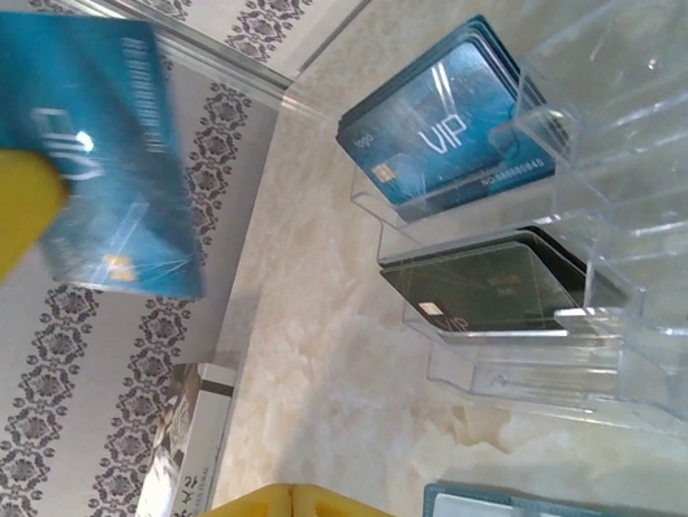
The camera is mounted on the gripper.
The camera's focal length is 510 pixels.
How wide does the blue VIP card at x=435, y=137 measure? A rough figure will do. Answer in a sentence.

The blue VIP card at x=435, y=137 is approximately 6 centimetres in width.

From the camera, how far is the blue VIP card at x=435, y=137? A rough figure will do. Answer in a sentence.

In this image, the depth of the blue VIP card at x=435, y=137 is roughly 19 centimetres.

